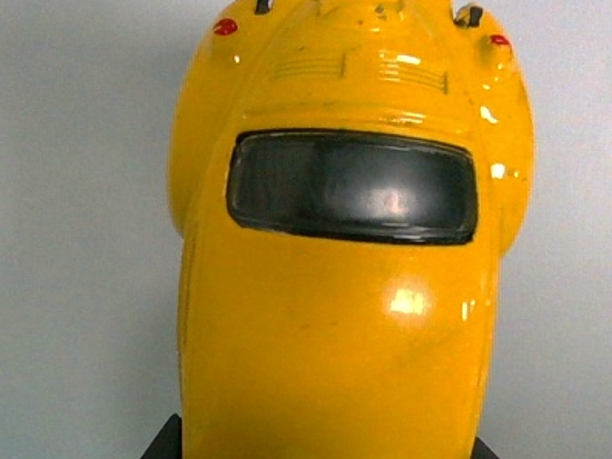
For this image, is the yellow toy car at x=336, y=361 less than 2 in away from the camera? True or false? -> False.
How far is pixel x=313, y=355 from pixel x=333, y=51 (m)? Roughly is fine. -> 0.04
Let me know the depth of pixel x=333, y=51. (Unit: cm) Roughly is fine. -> 7
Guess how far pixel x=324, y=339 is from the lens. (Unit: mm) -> 68
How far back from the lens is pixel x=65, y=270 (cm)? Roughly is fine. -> 15
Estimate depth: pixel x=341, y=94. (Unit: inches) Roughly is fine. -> 3
